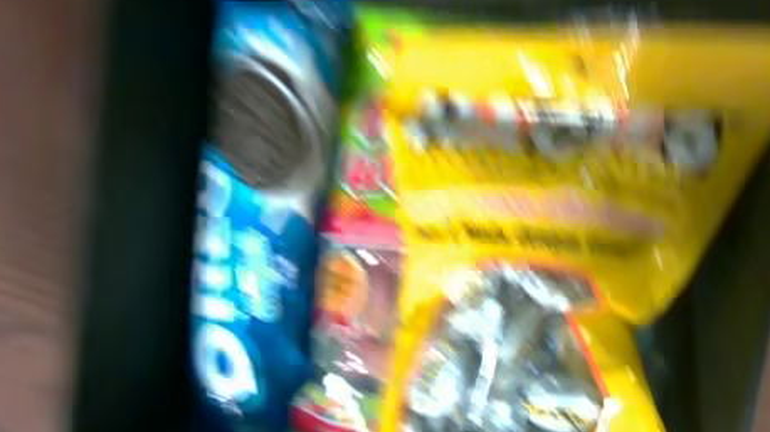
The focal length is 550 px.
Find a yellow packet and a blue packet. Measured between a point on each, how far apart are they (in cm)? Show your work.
Yellow packet: at (580, 136), depth ≈ 15.5 cm
Blue packet: at (283, 34), depth ≈ 18.0 cm
Offset in the image plane ≈ 10.1 cm
Depth offset = 18.0 − 15.5 = 2.5 cm
Distance = √(offset in the image plane² + depth offset²) = √(10.1² + 2.5²) = 10.4 cm
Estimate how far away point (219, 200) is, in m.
0.19
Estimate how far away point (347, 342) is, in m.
0.20
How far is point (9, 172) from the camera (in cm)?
26.1
